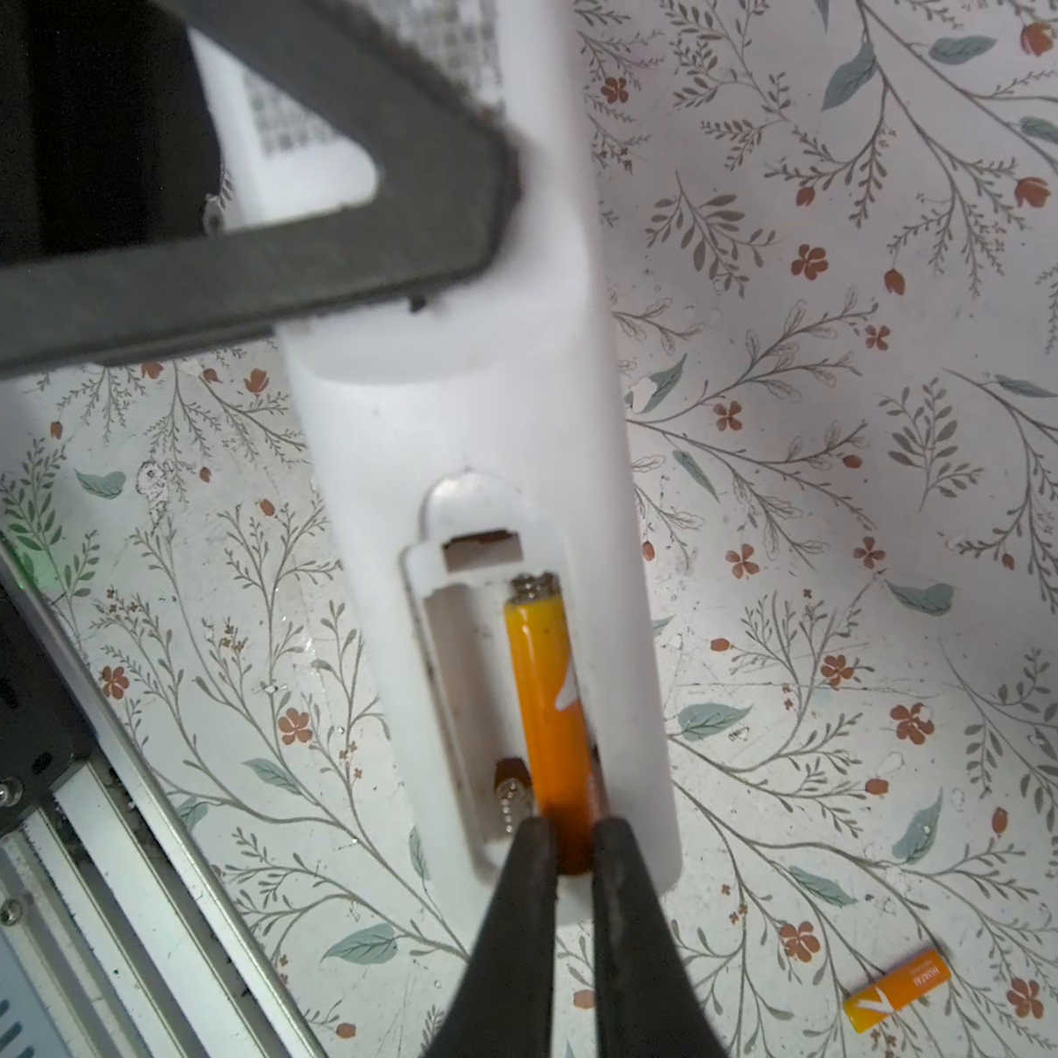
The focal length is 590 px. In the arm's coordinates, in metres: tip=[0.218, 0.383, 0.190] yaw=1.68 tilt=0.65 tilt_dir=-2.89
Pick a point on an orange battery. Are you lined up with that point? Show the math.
Orange battery: at (885, 997)
Spot straight below the gripper: (614, 708)
Offset right in the picture ≈ 0.105 m
Offset up in the picture ≈ -0.102 m
Picture right, in the arm's axes = (cos(yaw), sin(yaw)) = (cos(1.68), sin(1.68)) = (-0.109, 0.994)
Picture up, in the arm's axes = (-sin(yaw), cos(yaw)) = (-0.994, -0.109)
Move = offset right · picture right + offset up · picture up = 0.105 · (-0.109, 0.994) + (-0.102) · (-0.994, -0.109) = (0.090, 0.115) m
Target = tip + move = (0.218, 0.383) + (0.090, 0.115) = (0.308, 0.498) m
Distance to move = √(0.090² + 0.115²) = 0.146 m
Lined up (within 0.02 m)? 0.146 ≥ 0.02, so no
